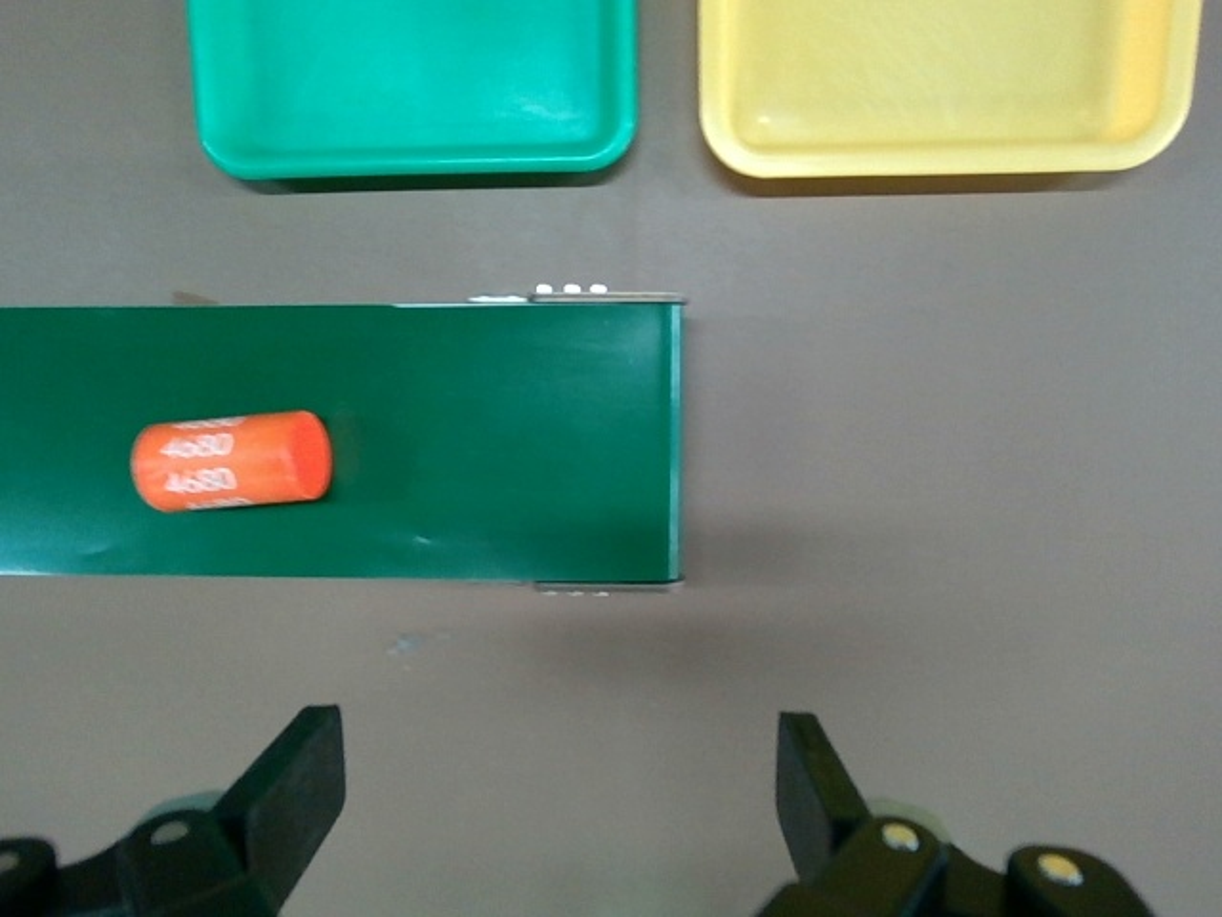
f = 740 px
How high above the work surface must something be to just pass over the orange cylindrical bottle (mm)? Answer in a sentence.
It reaches 103mm.
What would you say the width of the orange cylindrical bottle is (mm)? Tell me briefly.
Around 44mm, I'd say.
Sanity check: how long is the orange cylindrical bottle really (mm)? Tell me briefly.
97mm, roughly.
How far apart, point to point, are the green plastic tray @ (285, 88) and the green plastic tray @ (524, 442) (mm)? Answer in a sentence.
That's roughly 265mm.
